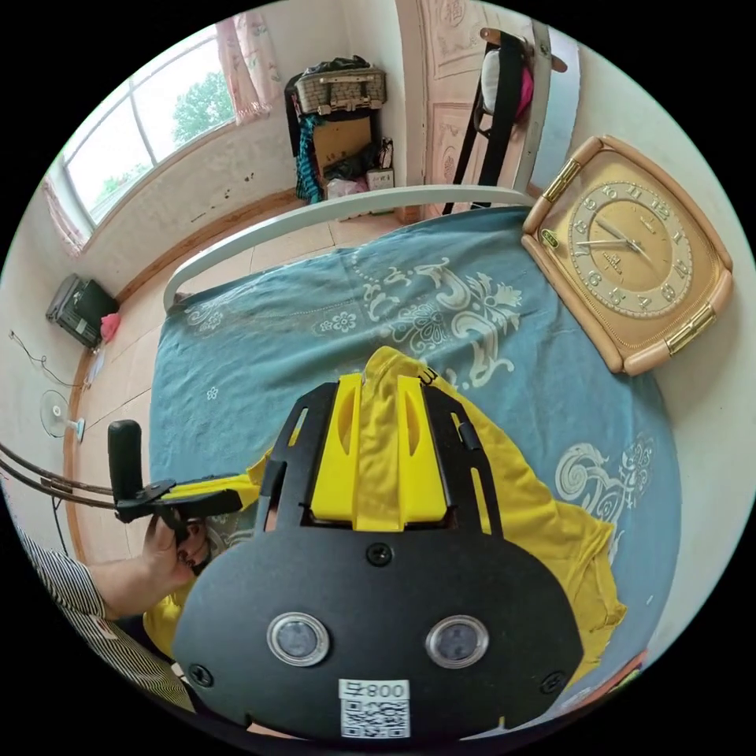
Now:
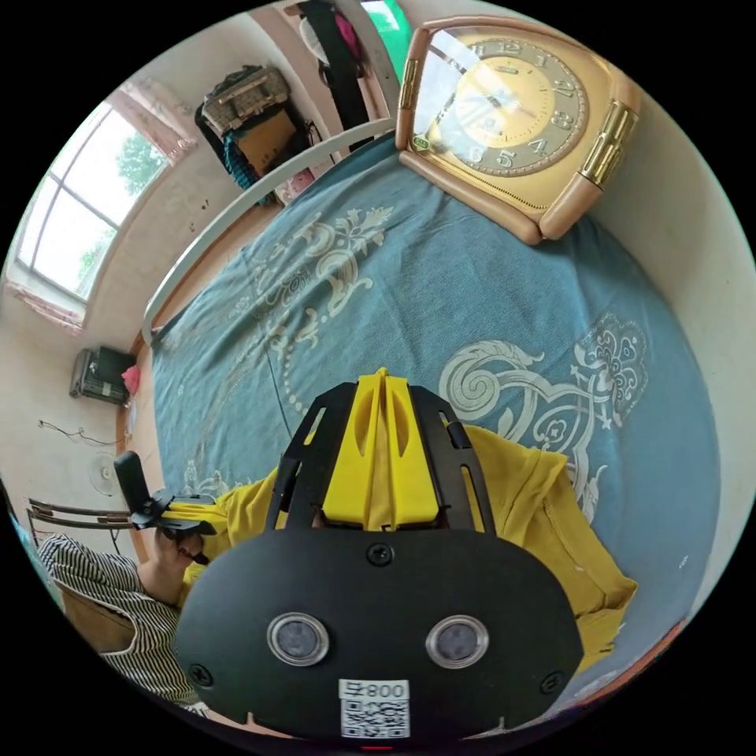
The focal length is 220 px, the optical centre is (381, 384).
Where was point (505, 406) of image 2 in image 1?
[587, 491]
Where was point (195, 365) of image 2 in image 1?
[247, 368]
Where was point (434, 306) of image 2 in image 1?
[557, 407]
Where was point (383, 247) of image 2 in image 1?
[519, 333]
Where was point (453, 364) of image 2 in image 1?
[565, 457]
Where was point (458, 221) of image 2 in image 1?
[570, 331]
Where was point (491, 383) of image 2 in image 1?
[583, 475]
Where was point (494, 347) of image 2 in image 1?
[587, 448]
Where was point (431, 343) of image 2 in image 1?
[554, 438]
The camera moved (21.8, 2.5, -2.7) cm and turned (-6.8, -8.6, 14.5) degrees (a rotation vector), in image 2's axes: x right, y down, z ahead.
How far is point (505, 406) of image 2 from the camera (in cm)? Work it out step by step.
Same point in image 1: (587, 491)
Lens distortion: too large to triangulate
Depth by eye: about 19.2 cm
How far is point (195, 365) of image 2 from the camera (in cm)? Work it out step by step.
Same point in image 1: (247, 368)
Lens distortion: too large to triangulate
Depth by eye: about 35.3 cm
